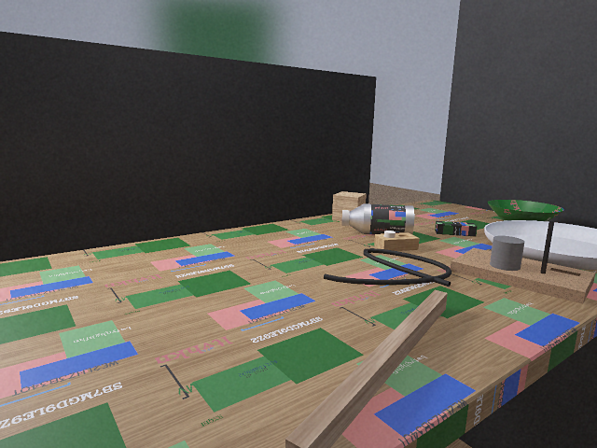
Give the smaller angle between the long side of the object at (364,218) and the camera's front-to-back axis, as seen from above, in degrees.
approx. 83°
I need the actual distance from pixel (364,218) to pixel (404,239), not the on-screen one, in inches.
approx. 3.8 inches
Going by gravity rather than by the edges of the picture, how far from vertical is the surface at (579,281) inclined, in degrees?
approx. 89°
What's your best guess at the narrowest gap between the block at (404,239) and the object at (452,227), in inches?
approx. 4.0 inches
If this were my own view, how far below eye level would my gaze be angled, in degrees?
approx. 14°
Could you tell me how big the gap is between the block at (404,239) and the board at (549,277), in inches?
approx. 3.1 inches
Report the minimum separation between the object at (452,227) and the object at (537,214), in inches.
approx. 3.2 inches
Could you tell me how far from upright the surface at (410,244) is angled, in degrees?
approx. 1°
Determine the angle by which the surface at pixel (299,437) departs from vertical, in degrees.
approx. 90°
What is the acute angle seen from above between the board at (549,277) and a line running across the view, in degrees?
approx. 42°
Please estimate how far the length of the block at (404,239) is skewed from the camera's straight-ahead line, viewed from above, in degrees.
approx. 75°
